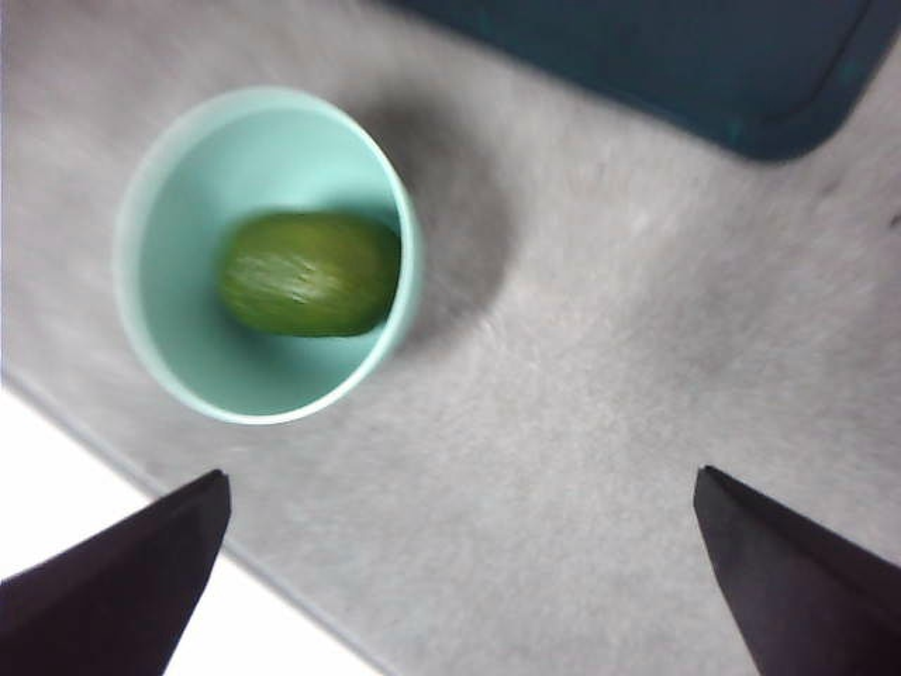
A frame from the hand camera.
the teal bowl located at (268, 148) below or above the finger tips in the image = Above.
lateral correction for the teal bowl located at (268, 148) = Left by 8 centimetres.
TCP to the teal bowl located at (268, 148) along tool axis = 16 centimetres.
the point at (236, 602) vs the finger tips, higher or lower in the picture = Lower.
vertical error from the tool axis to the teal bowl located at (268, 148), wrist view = Up by 5 centimetres.
